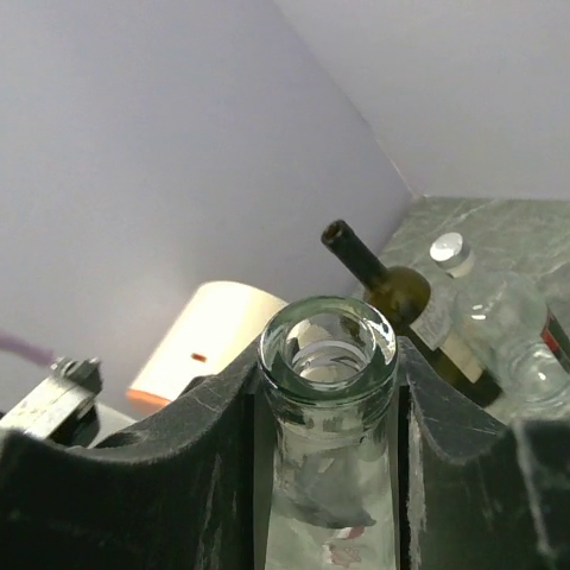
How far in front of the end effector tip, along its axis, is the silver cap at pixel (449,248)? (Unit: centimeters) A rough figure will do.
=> 23 cm
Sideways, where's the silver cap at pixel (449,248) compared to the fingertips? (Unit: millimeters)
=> 84 mm right
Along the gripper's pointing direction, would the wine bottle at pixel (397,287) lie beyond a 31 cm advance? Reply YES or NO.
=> NO
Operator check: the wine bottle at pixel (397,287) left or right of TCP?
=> right
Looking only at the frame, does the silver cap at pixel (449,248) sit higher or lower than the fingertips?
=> higher
